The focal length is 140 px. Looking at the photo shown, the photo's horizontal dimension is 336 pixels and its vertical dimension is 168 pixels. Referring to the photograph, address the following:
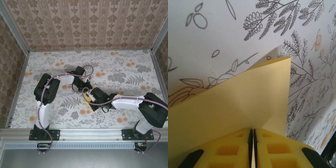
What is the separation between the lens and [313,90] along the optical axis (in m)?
0.155

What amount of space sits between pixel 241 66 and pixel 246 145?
3.9 centimetres

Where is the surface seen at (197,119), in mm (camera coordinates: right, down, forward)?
(-24, 16, 60)

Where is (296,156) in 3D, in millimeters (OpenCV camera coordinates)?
(19, 30, 57)

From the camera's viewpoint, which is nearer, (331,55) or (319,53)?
(319,53)

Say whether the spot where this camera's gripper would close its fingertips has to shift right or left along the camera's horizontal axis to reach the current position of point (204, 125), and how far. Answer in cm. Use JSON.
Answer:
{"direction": "left", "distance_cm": 2.3}

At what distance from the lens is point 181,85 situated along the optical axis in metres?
0.052

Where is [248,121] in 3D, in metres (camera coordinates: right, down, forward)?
(-0.002, 0.023, 0.085)

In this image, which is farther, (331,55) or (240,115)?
(331,55)

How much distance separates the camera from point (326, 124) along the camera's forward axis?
0.268 m

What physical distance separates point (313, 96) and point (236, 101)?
0.121 metres

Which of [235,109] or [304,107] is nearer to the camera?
[235,109]

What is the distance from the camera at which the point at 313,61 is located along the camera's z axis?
130 millimetres

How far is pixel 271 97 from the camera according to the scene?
0.305ft

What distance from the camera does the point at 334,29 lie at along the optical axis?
0.142 metres

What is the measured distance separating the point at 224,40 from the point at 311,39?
84 mm

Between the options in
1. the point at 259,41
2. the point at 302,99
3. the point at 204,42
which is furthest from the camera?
the point at 302,99

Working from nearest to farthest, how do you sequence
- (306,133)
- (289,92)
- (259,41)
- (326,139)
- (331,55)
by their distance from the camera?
(259,41) < (289,92) < (331,55) < (306,133) < (326,139)

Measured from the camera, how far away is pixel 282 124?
0.118 meters

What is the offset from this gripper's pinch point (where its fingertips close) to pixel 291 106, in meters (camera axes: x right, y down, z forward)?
(0.036, -0.013, 0.035)

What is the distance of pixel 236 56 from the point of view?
0.066 metres

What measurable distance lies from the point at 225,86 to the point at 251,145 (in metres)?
0.038

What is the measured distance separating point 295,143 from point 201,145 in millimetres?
46

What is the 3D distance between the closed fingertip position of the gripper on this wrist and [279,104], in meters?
0.029

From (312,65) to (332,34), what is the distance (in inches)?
1.75

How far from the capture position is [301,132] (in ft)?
0.567

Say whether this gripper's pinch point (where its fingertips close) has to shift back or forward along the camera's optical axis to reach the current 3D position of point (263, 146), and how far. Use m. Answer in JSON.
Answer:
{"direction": "back", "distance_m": 0.028}
